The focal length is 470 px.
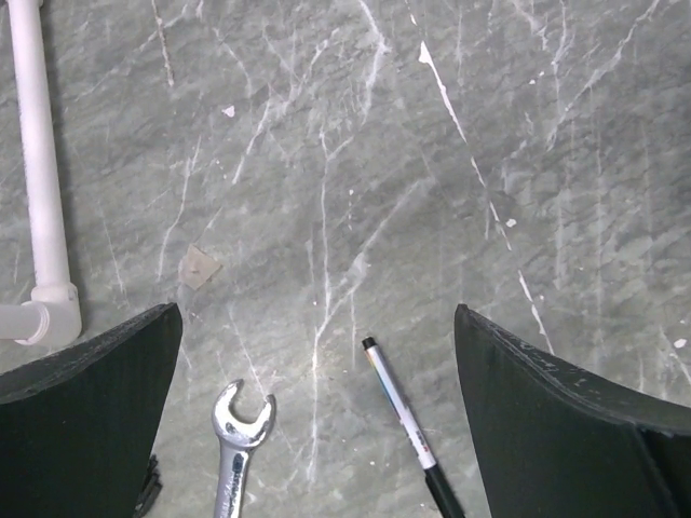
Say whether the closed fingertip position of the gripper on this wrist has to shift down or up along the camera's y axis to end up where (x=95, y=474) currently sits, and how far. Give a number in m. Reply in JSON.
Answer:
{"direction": "down", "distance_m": 0.027}

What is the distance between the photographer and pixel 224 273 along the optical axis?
38.4 cm

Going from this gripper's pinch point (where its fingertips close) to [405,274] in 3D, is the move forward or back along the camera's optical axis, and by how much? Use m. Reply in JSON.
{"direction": "forward", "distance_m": 0.216}

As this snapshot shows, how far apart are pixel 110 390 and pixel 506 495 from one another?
92 mm

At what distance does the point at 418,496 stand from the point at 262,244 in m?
0.225

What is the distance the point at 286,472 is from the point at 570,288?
0.252 m

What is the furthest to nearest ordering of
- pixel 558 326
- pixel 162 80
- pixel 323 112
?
pixel 162 80 > pixel 323 112 > pixel 558 326

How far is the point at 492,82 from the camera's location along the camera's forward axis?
0.389 metres

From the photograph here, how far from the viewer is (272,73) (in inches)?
16.44

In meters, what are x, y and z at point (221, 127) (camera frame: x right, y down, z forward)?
(-0.110, -0.117, 0.413)

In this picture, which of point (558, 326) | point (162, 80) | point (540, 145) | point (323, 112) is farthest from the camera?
point (162, 80)

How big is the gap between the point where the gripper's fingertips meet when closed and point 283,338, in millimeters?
226

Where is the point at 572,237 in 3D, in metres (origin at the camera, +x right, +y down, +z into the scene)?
(0.172, -0.016, 0.355)

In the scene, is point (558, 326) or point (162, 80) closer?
point (558, 326)

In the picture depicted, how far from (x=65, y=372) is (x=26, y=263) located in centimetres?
39.6

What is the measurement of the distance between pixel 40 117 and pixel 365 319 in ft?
1.131

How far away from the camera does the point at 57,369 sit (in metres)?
0.091

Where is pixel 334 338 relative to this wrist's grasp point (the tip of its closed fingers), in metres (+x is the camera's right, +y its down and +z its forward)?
(0.000, 0.043, 0.213)

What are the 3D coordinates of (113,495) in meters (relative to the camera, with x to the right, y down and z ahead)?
(-0.053, 0.054, 0.104)

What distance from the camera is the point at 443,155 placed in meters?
0.382

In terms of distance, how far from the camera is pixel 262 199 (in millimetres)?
393

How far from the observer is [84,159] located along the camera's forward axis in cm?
42.5

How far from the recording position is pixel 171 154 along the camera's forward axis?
1.357 ft

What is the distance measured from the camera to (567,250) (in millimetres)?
353

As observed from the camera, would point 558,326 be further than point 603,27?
No

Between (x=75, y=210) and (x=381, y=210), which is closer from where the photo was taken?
(x=381, y=210)

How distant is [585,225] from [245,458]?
0.312 metres
